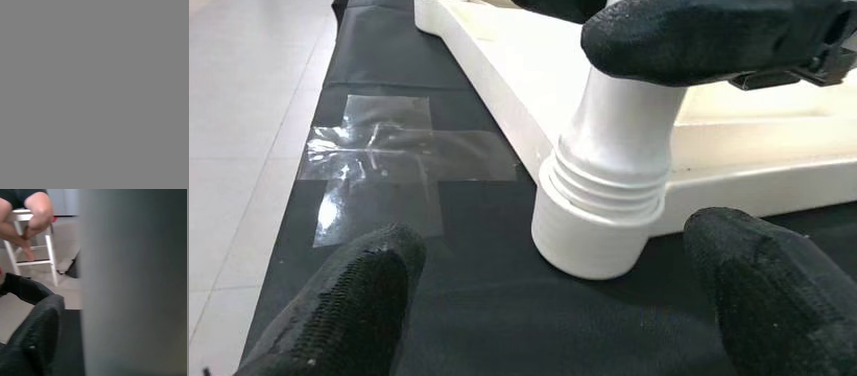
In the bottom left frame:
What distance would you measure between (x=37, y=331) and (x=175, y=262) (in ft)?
0.190

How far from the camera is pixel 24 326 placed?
0.066 m

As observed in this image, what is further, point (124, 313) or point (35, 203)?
point (35, 203)

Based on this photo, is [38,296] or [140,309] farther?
[38,296]

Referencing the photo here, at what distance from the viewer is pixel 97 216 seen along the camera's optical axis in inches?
1.72

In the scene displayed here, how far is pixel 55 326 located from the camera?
0.077 m

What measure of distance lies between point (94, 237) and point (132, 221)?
0.012m

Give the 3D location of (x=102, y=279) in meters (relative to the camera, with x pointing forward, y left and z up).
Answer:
(0.052, -0.003, 0.001)

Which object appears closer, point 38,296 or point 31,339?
point 31,339

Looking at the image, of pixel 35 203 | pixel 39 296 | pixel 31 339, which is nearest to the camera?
pixel 31 339

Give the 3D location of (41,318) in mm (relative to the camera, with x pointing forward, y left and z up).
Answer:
(70, 23, -16)

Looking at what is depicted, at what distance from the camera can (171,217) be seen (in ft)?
0.144

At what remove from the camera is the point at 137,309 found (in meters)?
0.057

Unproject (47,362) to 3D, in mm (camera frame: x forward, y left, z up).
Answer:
(67, 20, -34)

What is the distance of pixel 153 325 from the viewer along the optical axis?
6.1 cm

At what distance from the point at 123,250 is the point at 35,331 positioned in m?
0.048

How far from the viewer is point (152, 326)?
61 millimetres

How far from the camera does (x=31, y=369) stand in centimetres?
6.1

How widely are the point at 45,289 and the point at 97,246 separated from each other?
0.392 ft

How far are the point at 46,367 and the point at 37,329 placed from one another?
0.65 inches

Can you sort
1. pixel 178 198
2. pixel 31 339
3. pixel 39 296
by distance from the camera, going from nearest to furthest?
pixel 178 198 < pixel 31 339 < pixel 39 296

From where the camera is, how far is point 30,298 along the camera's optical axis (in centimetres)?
16.6
